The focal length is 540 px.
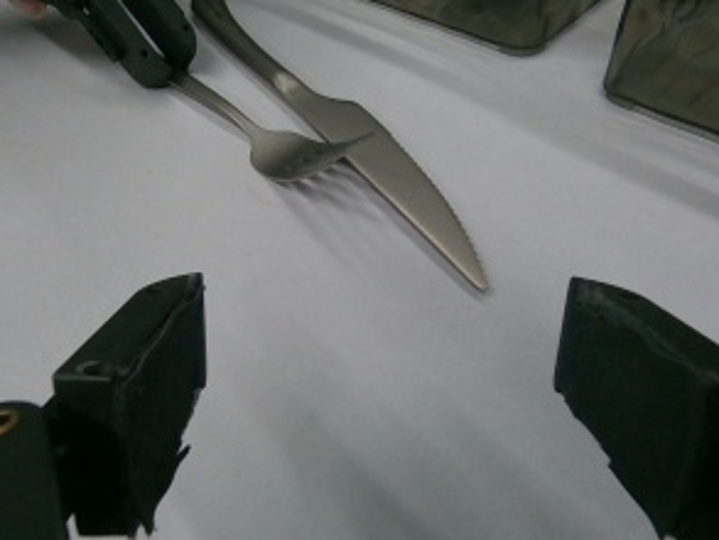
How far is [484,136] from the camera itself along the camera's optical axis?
18.9 cm

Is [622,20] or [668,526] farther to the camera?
[622,20]

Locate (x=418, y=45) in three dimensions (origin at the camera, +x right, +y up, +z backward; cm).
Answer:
(2.5, 9.6, -22.9)

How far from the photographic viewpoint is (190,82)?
0.232 metres

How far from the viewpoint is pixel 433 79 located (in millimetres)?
213

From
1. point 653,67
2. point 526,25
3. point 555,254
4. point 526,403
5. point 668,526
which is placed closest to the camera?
point 668,526

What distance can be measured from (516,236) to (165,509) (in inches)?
4.71

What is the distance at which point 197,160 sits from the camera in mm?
201

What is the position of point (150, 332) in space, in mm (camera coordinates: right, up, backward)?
(-28, -8, -71)

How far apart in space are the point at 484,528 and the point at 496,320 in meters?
0.052

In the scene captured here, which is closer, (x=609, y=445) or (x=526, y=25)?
(x=609, y=445)

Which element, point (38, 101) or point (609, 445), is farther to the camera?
point (38, 101)

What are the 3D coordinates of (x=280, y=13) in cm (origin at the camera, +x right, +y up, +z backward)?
(-3.9, 12.8, -26.3)

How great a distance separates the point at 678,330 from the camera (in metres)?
0.077

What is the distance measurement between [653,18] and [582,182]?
0.175 feet

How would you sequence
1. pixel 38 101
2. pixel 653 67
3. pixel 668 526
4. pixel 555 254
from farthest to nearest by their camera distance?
pixel 38 101 > pixel 653 67 > pixel 555 254 > pixel 668 526

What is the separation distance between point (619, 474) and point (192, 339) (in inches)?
2.67

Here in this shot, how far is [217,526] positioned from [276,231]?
89 millimetres

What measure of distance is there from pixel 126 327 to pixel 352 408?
0.074m

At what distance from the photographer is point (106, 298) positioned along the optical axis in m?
0.165

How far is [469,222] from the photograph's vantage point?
0.546ft

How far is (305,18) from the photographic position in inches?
10.09

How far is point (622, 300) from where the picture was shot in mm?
86
